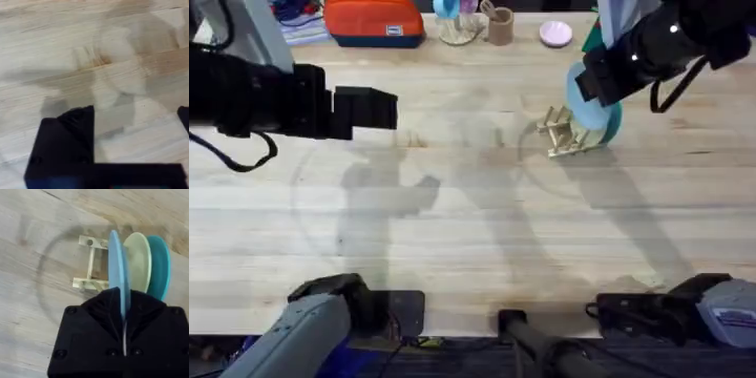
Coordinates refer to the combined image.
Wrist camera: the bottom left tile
i need the depth for the dish rack near x=89, y=264 0.35 m.
the surface at x=155, y=237 vs the surface at x=171, y=204, which is further away The surface at x=171, y=204.
If I'm looking through this camera, how far away is the cream plate near x=137, y=264? 0.27 m.
Can you estimate how far the dish rack near x=89, y=264 is from the surface at x=178, y=217? 0.18 m.
Is the surface at x=178, y=217 farther from the camera than the teal plate near x=161, y=264, or is it the other way around? The surface at x=178, y=217.
